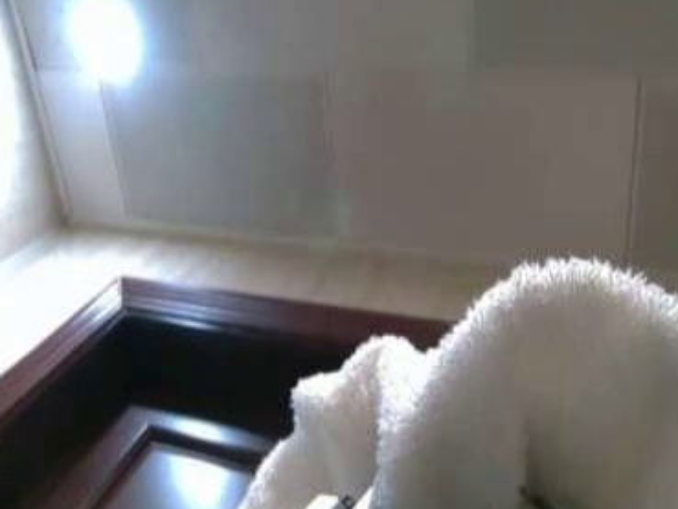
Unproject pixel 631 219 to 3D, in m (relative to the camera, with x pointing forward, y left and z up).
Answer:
(1.139, -0.584, 0.054)

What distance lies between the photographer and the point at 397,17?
121.5cm

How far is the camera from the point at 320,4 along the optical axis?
1281 mm

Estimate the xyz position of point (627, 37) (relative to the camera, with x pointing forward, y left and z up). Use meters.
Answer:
(1.044, -0.524, 0.297)

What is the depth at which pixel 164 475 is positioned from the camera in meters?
1.126

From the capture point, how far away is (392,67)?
1.255m

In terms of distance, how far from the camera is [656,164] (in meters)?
1.086

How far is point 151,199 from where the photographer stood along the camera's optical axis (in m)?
1.667

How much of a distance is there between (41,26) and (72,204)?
0.375m

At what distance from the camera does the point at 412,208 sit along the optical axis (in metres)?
1.339

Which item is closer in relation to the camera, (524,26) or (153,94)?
(524,26)

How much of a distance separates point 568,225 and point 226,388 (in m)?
0.750

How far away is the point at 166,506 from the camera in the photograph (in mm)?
1064

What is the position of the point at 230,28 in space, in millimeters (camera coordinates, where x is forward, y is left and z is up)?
(1391, 239, 382)

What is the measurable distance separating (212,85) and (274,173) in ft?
0.692

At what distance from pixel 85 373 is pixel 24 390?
119 millimetres

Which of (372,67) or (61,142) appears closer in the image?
(372,67)

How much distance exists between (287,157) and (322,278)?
236 mm

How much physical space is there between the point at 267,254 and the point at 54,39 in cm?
70.0

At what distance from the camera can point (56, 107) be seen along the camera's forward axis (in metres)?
1.703

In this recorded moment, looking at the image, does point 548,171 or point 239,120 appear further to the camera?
point 239,120
